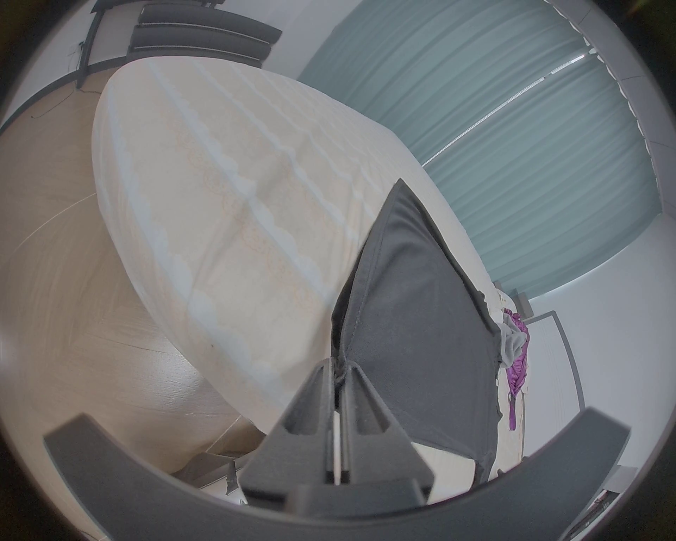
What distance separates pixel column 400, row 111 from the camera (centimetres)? approx. 120.1 cm
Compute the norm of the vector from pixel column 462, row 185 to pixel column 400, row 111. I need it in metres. approx. 0.825 m
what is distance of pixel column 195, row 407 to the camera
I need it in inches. approx. 11.6 in
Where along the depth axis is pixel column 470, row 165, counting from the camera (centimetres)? approx. 115.7 cm
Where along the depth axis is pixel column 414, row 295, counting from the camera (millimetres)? approx. 219 mm
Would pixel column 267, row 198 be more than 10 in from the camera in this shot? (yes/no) no
